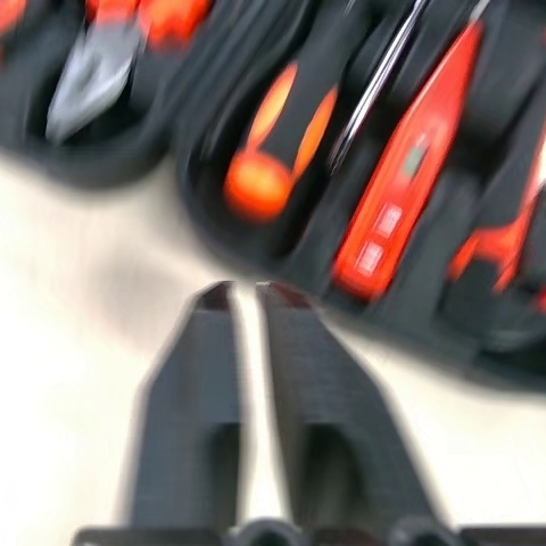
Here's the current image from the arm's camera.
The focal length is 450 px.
[request] Is the width of the slim red-orange screwdriver at (405, 189) above 0.3 inches?
[reply] yes
[request] The slim red-orange screwdriver at (405, 189) is how far from the camera? Report lengths in inches. A rough figure will do. Leave out the unit.
[reply] 5
